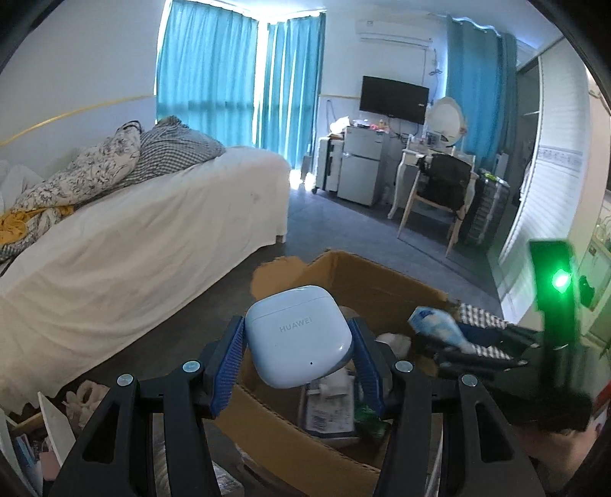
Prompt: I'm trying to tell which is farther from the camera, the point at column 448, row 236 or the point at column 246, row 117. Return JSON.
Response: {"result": "point at column 246, row 117"}

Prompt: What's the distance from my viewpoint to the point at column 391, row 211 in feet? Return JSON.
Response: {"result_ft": 7.0}

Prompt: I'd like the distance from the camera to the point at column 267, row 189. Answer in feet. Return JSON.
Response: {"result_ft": 4.0}

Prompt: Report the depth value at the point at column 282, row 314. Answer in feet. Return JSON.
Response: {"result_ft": 0.3}

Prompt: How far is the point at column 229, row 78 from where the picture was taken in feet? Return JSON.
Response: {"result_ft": 7.2}

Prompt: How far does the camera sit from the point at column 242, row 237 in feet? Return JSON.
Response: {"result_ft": 3.9}

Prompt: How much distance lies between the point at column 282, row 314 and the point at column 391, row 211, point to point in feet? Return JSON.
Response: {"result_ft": 7.5}

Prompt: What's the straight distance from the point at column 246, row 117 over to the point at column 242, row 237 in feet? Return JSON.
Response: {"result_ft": 8.2}

